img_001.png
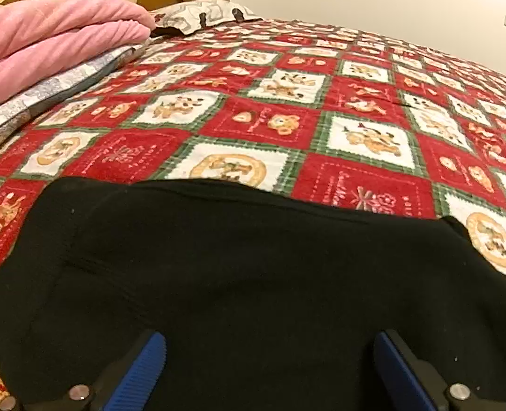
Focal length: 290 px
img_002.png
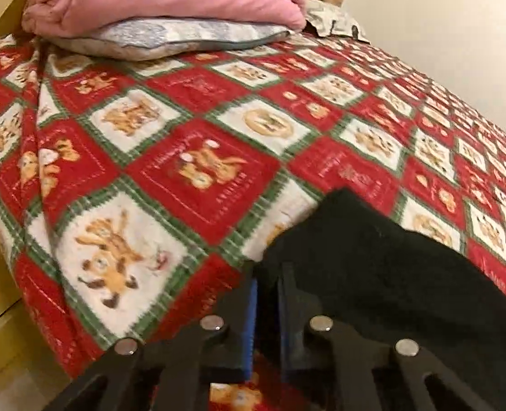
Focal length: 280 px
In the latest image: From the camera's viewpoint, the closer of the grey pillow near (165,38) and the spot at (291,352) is the spot at (291,352).
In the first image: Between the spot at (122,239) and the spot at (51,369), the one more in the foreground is the spot at (51,369).
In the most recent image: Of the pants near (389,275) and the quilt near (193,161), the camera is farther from the quilt.
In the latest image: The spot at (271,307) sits 11.7 centimetres from the camera.
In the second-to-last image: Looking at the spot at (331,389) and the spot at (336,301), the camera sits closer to the spot at (331,389).
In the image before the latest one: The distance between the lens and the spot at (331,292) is 11.2 centimetres.
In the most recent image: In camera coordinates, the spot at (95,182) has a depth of 18.1 centimetres.
